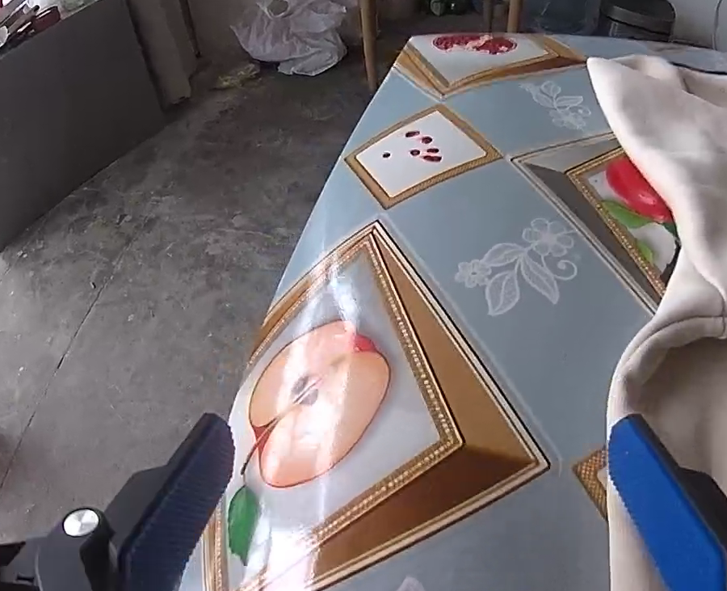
distance between the surface at (x=571, y=271) and the surface at (x=655, y=487) (millimeters) = 126
distance camera to the surface at (x=71, y=32) (millimeters) = 860
nearer of the surface at (x=32, y=10) and the surface at (x=655, y=487) = surface at (x=655, y=487)
the surface at (x=571, y=271) distance from lens (millimeters) = 195
measured depth of the surface at (x=132, y=442) (millimeters) = 678
distant one of the surface at (x=25, y=293), the surface at (x=422, y=242) = surface at (x=25, y=293)
